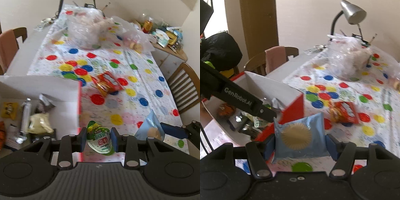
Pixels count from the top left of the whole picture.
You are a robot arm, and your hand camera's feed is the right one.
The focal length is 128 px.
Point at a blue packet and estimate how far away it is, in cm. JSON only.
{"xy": [300, 138], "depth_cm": 13.2}
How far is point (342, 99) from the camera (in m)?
0.484
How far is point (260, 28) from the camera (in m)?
2.032
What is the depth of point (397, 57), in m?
0.736
